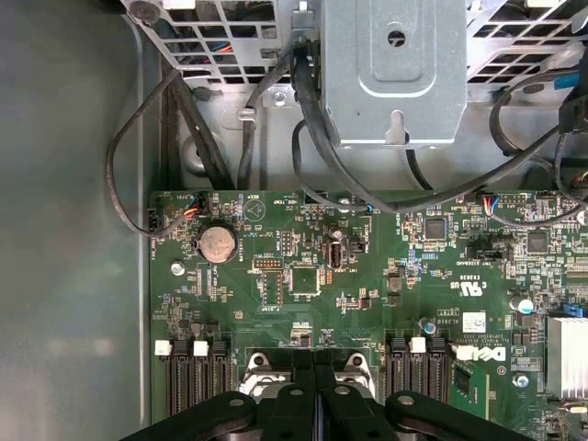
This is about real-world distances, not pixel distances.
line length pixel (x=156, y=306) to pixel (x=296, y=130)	127 millimetres.
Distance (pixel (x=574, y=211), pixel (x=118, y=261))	244 millimetres.
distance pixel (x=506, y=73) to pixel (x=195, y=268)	202 millimetres.
